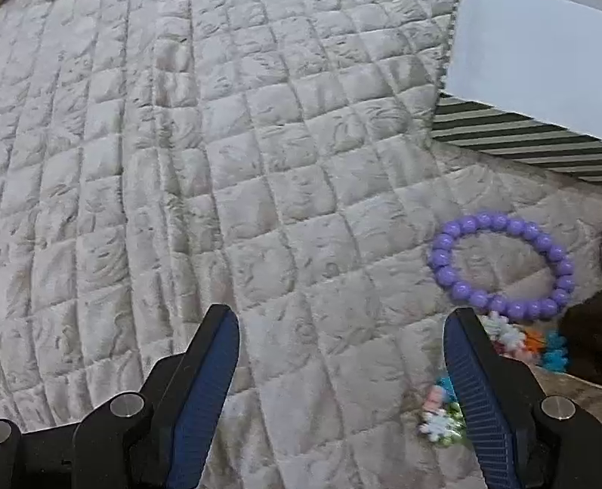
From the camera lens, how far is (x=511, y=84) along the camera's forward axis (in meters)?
0.272

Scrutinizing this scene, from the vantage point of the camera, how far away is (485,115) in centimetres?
22.3

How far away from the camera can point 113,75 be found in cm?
30.2

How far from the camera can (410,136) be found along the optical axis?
26.1cm

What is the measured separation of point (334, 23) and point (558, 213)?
0.697 feet

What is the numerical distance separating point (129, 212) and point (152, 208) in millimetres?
14

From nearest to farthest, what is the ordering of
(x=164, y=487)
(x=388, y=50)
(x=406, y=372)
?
(x=164, y=487) < (x=406, y=372) < (x=388, y=50)

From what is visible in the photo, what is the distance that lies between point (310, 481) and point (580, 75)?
31.2 cm

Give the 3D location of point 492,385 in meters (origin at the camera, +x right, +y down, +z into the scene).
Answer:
(0.038, 0.029, 0.086)

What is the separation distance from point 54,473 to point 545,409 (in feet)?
0.295

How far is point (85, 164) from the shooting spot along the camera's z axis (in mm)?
259

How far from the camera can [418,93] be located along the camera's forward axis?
280 mm

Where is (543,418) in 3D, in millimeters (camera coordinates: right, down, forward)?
(43, 33, 72)

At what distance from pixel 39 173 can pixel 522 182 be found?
0.954 feet

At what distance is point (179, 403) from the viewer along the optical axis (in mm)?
82

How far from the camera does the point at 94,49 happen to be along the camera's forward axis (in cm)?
32.4

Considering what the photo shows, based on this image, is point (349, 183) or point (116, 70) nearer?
point (349, 183)

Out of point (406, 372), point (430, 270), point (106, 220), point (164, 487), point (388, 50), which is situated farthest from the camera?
point (388, 50)

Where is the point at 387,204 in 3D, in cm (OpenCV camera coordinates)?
(4.4, -2.1, 23.5)

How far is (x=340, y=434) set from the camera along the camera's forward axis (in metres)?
0.178

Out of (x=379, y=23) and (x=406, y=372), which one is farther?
(x=379, y=23)

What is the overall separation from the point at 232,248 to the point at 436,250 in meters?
0.098

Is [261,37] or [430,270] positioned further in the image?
[261,37]
